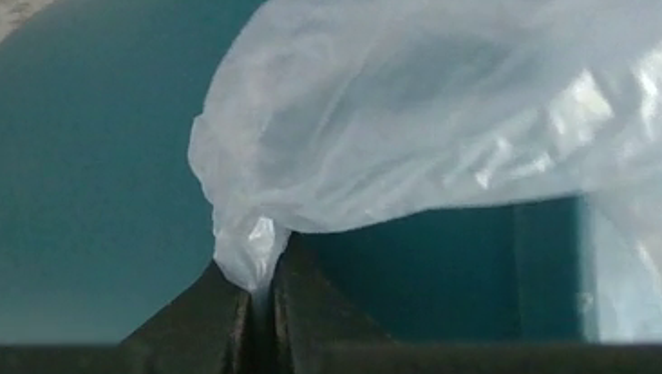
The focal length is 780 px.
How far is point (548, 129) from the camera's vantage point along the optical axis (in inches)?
4.64

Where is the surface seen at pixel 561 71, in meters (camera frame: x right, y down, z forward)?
(0.034, -0.018, 0.118)

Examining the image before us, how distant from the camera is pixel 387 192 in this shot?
0.12 meters

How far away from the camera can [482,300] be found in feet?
0.41

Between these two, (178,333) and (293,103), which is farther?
(293,103)

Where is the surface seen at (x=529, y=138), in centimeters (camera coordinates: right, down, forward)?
(2.9, -0.7, 11.7)

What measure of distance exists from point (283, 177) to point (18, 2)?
0.881ft

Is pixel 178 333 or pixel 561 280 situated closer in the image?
pixel 178 333

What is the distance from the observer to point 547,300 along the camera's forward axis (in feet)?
0.39

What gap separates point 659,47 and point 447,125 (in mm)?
36

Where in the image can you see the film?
(630, 31)

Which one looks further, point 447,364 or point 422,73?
point 422,73

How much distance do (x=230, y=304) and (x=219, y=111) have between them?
37 millimetres

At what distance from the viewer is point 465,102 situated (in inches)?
4.64

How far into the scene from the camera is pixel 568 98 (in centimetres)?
11.8

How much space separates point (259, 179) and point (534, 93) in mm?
44

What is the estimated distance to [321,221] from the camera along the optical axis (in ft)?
0.39

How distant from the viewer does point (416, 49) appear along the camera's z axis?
0.394 ft
